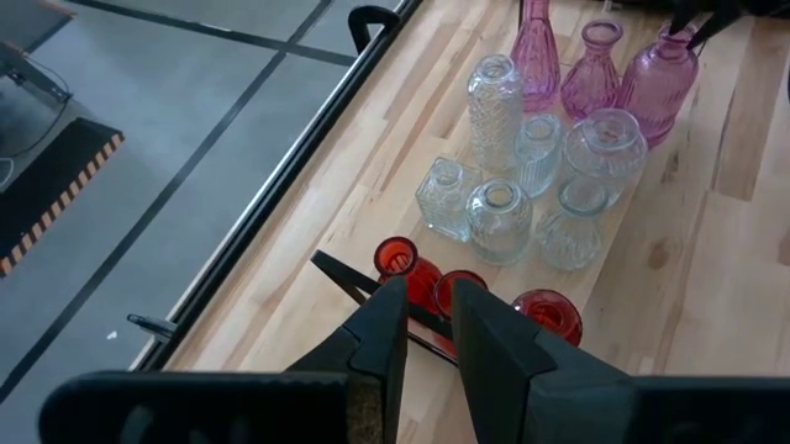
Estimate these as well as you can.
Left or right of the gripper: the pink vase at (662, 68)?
Right, I think.

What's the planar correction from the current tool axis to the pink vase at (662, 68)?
Go 237 millimeters to the right and 67 millimeters up.

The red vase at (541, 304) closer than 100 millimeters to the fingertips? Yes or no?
No.

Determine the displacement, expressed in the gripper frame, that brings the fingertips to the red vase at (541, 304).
In the end effector's own frame, reaching the red vase at (541, 304) takes a move of 85 millimeters to the right, 85 millimeters down and 137 millimeters forward.

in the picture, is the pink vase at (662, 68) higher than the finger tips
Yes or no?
Yes.

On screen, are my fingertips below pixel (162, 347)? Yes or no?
No.

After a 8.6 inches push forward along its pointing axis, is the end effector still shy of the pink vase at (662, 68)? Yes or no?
Yes.

